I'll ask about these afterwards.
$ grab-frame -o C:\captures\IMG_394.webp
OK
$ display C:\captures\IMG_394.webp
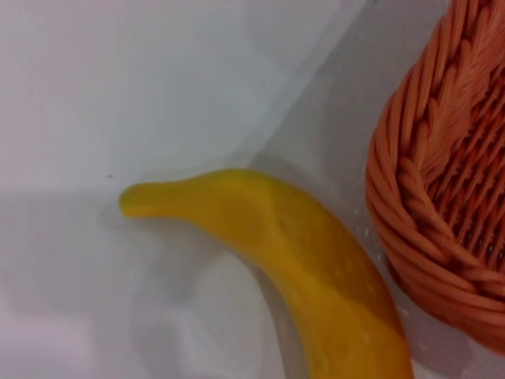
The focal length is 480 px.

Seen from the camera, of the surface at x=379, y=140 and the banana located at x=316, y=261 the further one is the banana located at x=316, y=261.
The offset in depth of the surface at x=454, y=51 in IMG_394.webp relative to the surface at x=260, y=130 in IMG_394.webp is -7.7 cm.
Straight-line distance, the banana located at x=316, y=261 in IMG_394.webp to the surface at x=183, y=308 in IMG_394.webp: 6.3 cm.
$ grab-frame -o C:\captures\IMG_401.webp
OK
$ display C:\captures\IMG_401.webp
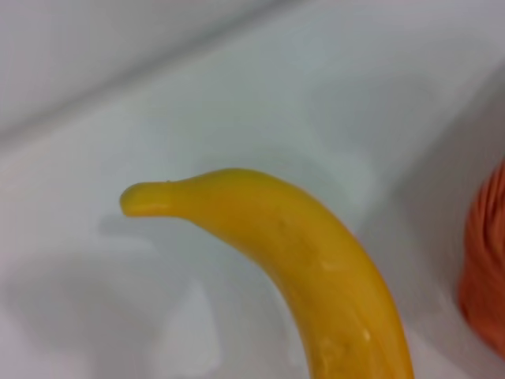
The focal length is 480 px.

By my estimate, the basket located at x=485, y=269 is 23.2 cm from the camera.
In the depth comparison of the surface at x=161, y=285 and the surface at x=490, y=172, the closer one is the surface at x=161, y=285.
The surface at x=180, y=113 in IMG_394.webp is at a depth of 23.4 cm.
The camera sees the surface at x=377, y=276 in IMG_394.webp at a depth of 18.7 cm.
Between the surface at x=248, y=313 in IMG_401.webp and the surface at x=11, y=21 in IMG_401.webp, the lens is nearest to the surface at x=248, y=313 in IMG_401.webp.
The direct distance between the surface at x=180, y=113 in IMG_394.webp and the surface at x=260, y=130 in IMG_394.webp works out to 4.0 cm.
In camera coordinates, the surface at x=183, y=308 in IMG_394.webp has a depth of 20.4 cm.
